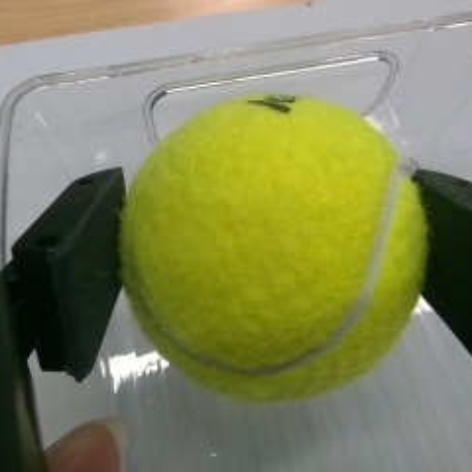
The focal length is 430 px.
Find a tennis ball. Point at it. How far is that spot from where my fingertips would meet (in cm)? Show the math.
Where the fingertips would meet: at (258, 217), depth ≈ 10.8 cm
Tennis ball: at (272, 221), depth ≈ 6.0 cm
Forward = object depth − fingertip depth = 6.0 − 10.8 = -4.8 cm
Right of the fingertips ≈ 0.0 cm
Down from the fingertips ≈ 0.3 cm
Straight-line distance = √(forward² + right² + down²) = √((-4.8)² + 0.0² + 0.3²) = 4.8 cm
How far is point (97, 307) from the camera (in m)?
0.09
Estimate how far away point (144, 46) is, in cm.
23.0
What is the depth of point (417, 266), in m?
0.07
